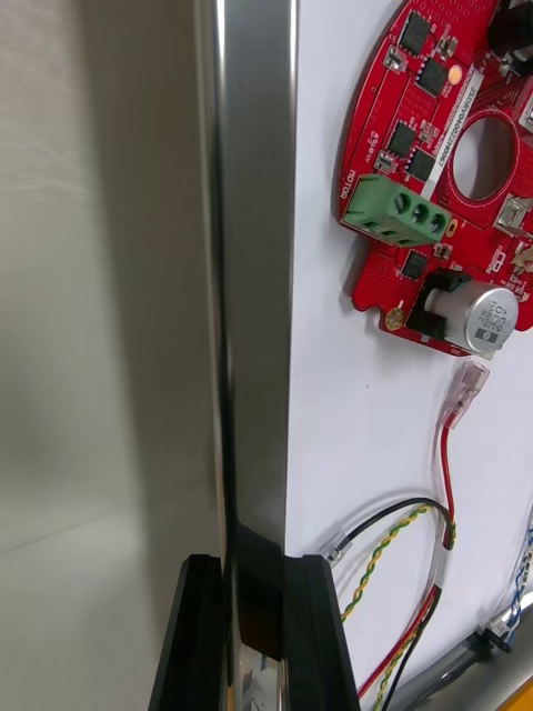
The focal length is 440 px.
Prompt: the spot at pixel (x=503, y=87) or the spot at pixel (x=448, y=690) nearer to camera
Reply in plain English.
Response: The spot at pixel (x=503, y=87) is in front.

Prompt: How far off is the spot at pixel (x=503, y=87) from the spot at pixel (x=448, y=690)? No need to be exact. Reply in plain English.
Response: 12 in

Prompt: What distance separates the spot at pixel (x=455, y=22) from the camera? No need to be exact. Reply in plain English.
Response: The spot at pixel (x=455, y=22) sits about 5 in away.

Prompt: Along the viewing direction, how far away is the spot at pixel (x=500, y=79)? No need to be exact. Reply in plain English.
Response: 5 in or so.

